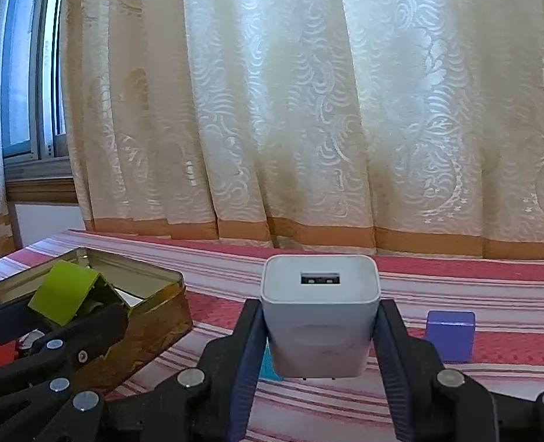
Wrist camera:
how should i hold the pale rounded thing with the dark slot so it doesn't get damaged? grip it gently by its sides and keep the slot clear.
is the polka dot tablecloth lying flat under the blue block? the cloth under the blue block has stripes, not polka dots.
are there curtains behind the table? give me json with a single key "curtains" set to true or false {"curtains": true}
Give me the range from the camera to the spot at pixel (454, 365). Approx. 24.1 cm.
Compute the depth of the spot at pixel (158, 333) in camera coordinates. Approx. 29.3 cm.
